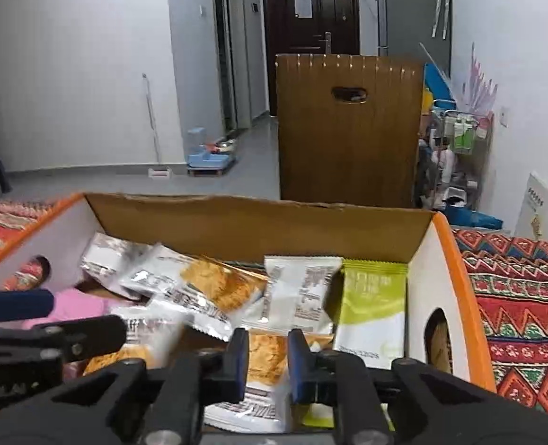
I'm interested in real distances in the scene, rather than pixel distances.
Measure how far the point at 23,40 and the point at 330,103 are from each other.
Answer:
roughly 3.32 m
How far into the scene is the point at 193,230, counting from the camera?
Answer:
roughly 0.30 m
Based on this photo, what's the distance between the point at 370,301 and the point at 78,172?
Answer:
roughly 3.39 m
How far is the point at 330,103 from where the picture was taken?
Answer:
roughly 0.88 m
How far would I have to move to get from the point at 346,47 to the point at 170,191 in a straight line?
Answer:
roughly 2.96 m
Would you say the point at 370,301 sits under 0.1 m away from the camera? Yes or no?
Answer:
no
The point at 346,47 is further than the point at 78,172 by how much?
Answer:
roughly 0.96 m
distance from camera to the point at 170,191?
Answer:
roughly 2.42 m
